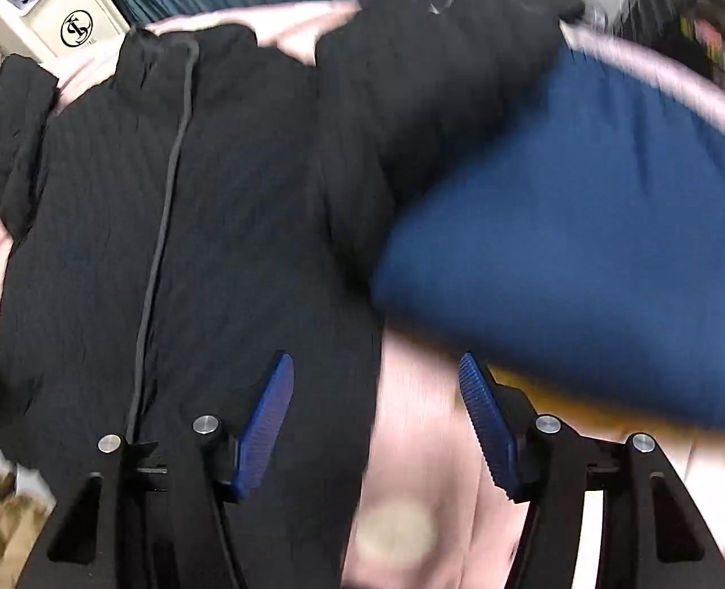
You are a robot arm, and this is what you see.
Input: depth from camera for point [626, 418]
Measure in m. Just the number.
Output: 0.179
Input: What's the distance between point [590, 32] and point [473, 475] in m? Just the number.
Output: 1.370
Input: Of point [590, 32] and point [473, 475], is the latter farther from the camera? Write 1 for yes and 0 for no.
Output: 0
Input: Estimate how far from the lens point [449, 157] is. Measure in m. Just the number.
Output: 0.203
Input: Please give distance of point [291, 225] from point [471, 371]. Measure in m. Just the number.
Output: 0.201
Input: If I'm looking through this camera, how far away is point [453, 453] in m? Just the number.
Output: 0.258
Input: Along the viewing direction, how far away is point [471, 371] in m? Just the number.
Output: 0.108
